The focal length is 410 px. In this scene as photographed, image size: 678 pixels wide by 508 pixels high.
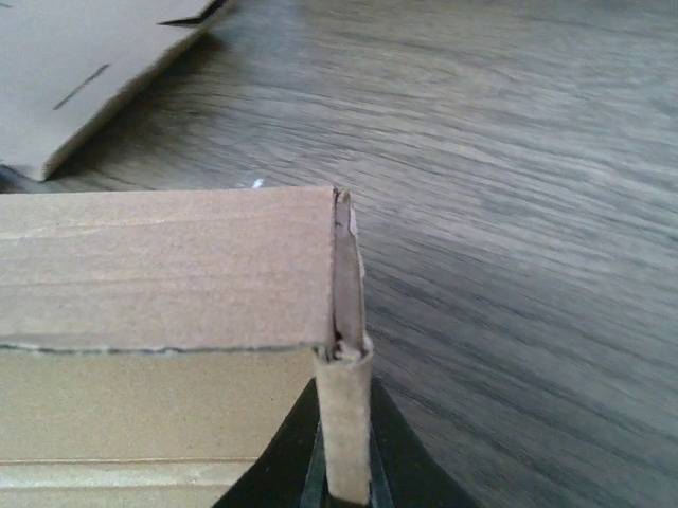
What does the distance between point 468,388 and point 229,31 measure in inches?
12.93

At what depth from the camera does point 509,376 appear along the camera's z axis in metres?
0.145

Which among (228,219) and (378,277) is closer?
(228,219)

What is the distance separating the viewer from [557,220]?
0.175 meters

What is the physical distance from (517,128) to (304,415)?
0.190m

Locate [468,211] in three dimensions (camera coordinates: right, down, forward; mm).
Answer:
(60, -19, 187)

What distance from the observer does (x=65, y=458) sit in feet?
0.393

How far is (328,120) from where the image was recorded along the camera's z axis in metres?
0.245

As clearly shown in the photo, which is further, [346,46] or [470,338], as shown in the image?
[346,46]

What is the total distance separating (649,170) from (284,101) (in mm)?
201

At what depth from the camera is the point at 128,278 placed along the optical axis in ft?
0.191

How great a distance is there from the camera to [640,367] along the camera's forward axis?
5.41 inches

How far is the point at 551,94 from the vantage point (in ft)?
0.710

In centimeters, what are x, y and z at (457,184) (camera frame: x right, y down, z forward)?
(5.7, -3.3, 19.7)

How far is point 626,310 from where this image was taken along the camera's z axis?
0.148m

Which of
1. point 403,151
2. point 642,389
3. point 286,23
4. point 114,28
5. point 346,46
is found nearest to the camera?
point 642,389

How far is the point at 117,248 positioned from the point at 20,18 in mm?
559
